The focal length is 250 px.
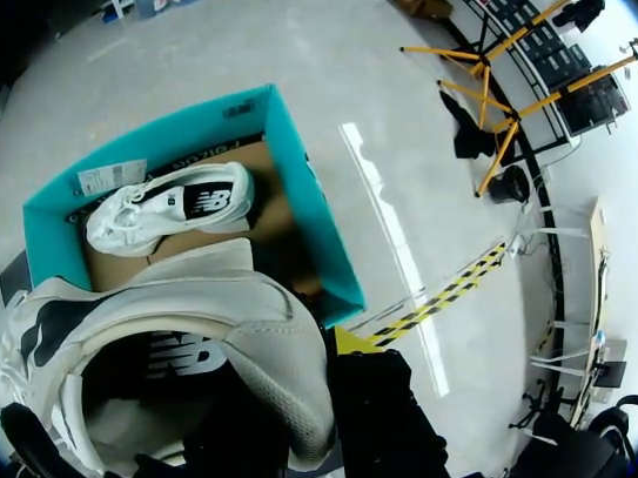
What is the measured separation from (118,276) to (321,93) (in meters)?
1.390

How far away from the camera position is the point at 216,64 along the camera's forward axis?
3.760 ft

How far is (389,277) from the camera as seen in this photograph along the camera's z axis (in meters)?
1.282

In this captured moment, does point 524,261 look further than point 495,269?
Yes

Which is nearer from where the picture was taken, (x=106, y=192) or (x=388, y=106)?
(x=106, y=192)

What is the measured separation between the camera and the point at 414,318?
51.30 inches

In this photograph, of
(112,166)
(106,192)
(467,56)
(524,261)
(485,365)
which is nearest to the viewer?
(112,166)

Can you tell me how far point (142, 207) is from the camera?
268mm

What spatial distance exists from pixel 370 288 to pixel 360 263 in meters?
0.142

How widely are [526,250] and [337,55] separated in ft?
7.343

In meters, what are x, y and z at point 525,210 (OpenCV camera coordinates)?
(1.920, -0.263, 1.708)

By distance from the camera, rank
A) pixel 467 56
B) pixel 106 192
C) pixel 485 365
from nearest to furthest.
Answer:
pixel 106 192 → pixel 467 56 → pixel 485 365

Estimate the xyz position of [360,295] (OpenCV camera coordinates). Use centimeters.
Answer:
(4.3, 5.9, 25.5)

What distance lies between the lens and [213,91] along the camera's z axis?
1.133m

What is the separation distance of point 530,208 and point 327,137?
2.065 metres

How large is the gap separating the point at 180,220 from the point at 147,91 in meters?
1.425

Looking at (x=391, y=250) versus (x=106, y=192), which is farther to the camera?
(x=391, y=250)

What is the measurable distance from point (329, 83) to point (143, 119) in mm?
1120

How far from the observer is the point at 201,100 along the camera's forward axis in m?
1.017

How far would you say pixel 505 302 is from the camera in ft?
5.047

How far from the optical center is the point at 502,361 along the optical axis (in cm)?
150.5

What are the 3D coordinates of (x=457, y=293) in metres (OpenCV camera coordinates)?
(0.893, 0.348, 1.400)

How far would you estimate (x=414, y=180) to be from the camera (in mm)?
1382
